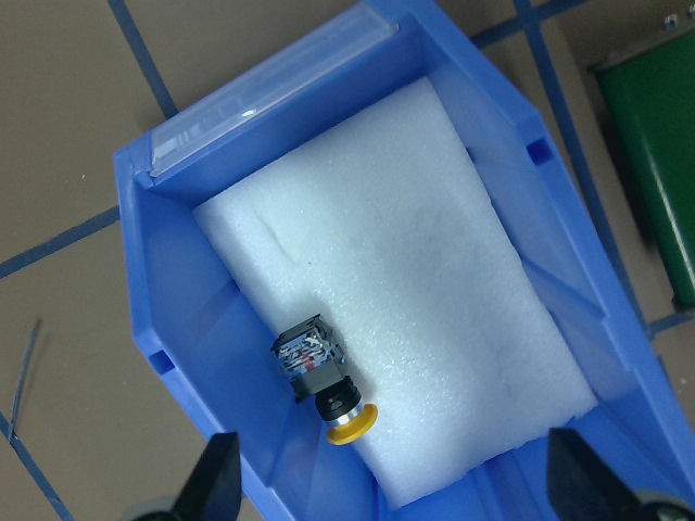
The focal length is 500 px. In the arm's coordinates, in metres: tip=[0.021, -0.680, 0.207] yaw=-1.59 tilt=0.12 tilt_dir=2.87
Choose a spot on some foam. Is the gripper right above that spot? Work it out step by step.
Foam: pixel (370, 228)
Going straight down, the gripper lands at: (376, 291)
Gap right in the image ≈ -0.004 m
Gap up in the image ≈ 0.042 m
Image right, in the arm's axes = (cos(yaw), sin(yaw)) = (cos(-1.59), sin(-1.59)) = (-0.019, -1.000)
Image up, in the arm's axes = (-sin(yaw), cos(yaw)) = (1.000, -0.019)
Move = gap right × image right + gap up × image up = -0.004 × (-0.019, -1.000) + 0.042 × (1.000, -0.019) = (0.042, 0.003) m
New position = tip + move = (0.021, -0.680) + (0.042, 0.003) = (0.063, -0.677) m
Distance to move = √(0.042² + 0.003²) = 0.042 m
Lined up (within 0.02 m)? 0.042 ≥ 0.02, so no
